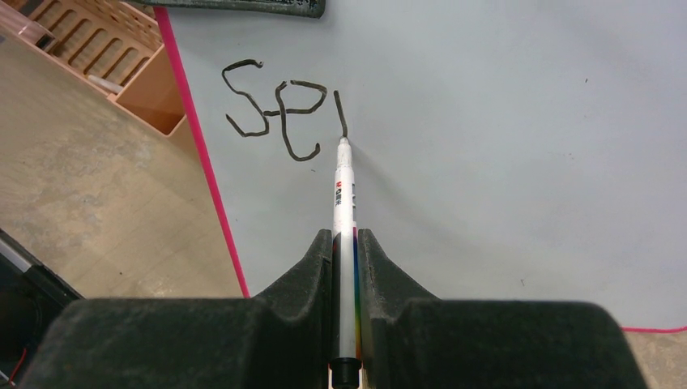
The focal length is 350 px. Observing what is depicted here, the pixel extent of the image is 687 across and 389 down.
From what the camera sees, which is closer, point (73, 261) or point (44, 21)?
point (73, 261)

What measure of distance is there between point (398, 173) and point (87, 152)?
1.200ft

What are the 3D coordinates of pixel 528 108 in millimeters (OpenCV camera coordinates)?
(94, -49, 184)

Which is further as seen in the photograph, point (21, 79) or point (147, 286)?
point (21, 79)

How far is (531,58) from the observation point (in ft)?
0.547

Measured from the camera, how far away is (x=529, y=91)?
0.178 metres

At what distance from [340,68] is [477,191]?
116 millimetres

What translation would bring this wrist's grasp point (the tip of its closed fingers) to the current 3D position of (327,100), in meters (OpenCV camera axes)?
(-0.010, -0.068, 0.038)

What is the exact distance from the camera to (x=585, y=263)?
0.268 m

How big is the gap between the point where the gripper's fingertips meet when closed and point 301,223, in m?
0.107

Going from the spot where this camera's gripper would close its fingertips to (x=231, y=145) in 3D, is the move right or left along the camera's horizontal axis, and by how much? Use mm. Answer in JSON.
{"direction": "left", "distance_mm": 70}

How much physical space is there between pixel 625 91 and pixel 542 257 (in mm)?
133

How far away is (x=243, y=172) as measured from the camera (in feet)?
0.735

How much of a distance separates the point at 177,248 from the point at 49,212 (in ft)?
0.478

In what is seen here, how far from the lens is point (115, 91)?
1.292 feet

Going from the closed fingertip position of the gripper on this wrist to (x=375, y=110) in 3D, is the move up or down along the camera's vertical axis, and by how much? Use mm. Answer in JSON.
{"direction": "up", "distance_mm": 64}

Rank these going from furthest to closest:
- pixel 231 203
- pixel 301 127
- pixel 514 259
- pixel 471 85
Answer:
pixel 514 259 > pixel 231 203 > pixel 301 127 > pixel 471 85

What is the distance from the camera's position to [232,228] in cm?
26.0

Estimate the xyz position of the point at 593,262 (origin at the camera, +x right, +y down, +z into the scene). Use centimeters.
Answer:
(18.6, 4.7, 26.7)

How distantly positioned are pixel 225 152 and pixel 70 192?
0.280 m

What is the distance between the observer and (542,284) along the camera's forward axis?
0.941 ft

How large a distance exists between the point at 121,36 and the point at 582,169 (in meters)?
0.492

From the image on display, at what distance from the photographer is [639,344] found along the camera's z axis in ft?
1.153

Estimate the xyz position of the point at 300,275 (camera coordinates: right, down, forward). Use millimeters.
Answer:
(-13, 20, 93)

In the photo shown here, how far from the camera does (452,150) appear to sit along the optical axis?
20.5 cm

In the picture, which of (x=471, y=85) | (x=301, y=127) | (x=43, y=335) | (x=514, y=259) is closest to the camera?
(x=471, y=85)

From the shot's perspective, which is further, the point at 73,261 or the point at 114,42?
the point at 114,42
